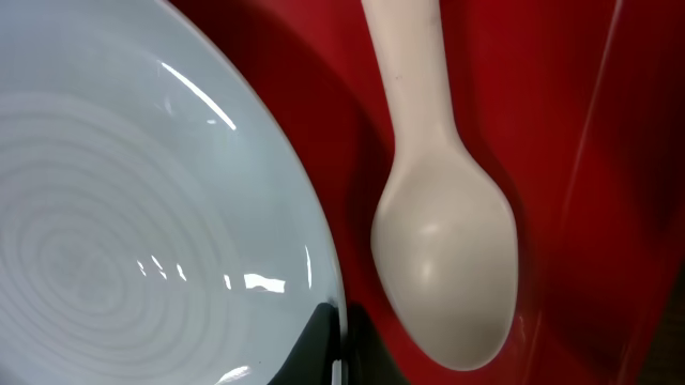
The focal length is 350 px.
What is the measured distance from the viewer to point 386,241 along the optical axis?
0.296 ft

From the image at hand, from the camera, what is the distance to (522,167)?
0.264ft

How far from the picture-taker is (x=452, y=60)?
0.076 metres

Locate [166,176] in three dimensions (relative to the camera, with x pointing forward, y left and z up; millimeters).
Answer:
(101, 51, 4)

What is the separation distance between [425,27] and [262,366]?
0.111 meters

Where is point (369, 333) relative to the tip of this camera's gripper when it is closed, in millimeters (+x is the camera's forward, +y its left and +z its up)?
(-23, -7, 5)

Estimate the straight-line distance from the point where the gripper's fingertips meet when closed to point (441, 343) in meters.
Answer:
0.030

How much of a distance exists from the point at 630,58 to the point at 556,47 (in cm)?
1.4

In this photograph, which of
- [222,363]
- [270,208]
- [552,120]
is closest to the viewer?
[552,120]

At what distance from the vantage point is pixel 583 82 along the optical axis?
72 mm

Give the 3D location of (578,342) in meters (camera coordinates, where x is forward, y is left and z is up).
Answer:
(0.093, -0.065, -0.041)

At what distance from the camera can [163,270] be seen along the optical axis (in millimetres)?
112

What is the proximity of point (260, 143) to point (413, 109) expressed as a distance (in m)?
0.040

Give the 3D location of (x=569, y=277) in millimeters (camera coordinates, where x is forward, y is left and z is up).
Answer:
(87, -58, -22)

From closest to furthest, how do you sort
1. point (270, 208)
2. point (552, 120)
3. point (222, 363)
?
1. point (552, 120)
2. point (270, 208)
3. point (222, 363)

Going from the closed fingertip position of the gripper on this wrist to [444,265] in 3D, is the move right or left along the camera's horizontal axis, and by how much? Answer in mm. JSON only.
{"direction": "right", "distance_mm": 27}

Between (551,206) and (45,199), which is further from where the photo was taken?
(45,199)

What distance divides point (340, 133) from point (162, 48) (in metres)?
0.051

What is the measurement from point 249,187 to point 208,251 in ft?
0.089

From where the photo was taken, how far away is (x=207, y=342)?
0.386ft

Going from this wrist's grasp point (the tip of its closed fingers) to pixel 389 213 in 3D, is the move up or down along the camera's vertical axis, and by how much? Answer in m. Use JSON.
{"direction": "up", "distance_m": 0.029}

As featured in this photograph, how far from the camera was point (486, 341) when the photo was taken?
96mm

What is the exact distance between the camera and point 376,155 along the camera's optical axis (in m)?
0.086

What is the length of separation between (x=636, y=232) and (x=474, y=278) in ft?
0.125

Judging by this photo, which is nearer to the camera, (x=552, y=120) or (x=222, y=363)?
(x=552, y=120)

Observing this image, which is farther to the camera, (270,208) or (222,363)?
(222,363)

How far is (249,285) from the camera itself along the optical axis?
10.7cm
